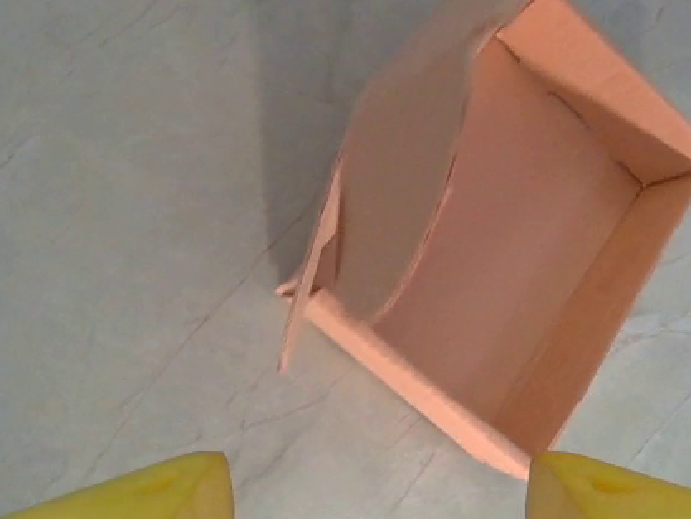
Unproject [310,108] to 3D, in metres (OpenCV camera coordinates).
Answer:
(-0.013, -0.057, 0.245)

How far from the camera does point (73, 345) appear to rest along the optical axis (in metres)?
0.210

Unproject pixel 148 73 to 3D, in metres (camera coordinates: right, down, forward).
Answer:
(-0.068, -0.064, 0.225)

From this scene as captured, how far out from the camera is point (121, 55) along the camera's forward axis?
0.223 meters

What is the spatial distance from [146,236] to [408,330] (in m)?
0.101

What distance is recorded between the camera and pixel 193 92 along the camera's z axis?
0.755 feet

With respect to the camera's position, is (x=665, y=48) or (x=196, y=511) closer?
(x=196, y=511)

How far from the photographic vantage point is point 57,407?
0.680ft

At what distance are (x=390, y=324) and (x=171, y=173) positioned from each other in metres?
0.096

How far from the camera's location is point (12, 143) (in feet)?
0.685

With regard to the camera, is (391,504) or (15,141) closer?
(15,141)

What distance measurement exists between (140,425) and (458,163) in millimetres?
154

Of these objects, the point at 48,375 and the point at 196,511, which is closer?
the point at 196,511

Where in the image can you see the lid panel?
(418,156)

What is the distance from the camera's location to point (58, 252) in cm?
21.1

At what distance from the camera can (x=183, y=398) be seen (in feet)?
0.724

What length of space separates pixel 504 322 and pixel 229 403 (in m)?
0.114

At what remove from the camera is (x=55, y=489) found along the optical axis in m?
0.205
